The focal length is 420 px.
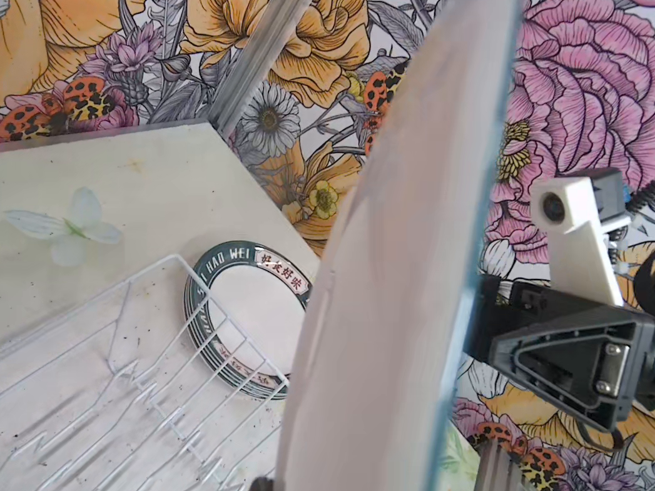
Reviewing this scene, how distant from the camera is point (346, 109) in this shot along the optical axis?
0.698 m

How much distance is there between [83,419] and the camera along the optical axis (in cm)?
35.2

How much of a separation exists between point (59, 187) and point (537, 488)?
33.44 inches

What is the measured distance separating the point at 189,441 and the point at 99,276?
0.630 ft

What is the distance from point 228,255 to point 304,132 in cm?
29.9

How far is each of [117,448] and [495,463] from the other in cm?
60.1

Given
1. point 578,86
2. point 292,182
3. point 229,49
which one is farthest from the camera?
point 292,182

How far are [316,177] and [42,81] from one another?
42.8cm

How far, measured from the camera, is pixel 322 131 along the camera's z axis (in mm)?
728

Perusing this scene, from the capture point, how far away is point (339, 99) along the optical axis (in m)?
0.698

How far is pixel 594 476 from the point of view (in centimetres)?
69.0

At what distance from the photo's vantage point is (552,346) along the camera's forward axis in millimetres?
261

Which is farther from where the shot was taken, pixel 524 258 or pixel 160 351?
pixel 524 258

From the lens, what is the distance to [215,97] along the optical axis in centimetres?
75.9

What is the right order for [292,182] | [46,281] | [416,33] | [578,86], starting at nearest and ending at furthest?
[46,281], [578,86], [416,33], [292,182]

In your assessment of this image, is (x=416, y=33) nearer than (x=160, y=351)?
No

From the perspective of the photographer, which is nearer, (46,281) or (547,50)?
(46,281)

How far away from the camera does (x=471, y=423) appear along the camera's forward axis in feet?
2.498

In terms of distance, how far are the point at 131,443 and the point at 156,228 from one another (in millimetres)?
254

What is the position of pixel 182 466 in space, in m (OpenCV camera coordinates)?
(-0.140, 0.197, 0.384)

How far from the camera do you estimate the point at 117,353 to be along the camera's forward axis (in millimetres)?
406

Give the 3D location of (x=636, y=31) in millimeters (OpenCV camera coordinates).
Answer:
(348, -226, 522)

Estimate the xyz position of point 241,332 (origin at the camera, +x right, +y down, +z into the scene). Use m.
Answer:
(-0.102, 0.094, 0.477)
